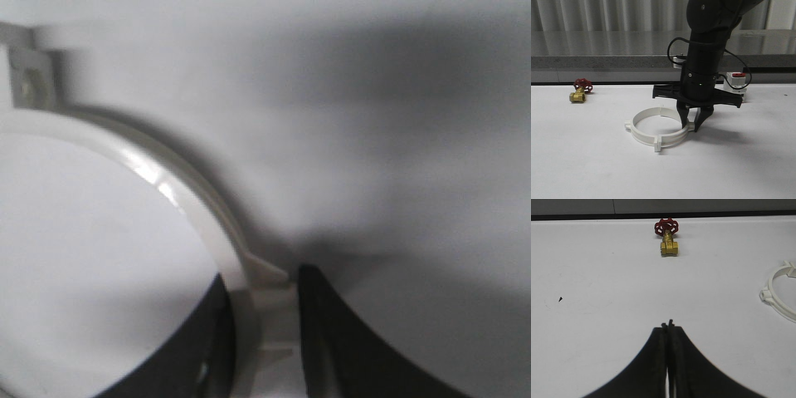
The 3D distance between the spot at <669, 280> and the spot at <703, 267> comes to 7.9 centimetres.
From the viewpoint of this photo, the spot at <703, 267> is 44.6 centimetres away.
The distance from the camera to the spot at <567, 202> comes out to 50.0 centimetres.
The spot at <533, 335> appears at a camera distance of 34.9 centimetres.
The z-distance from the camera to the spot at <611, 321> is 36.6 centimetres.
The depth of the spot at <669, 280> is 42.2 centimetres.
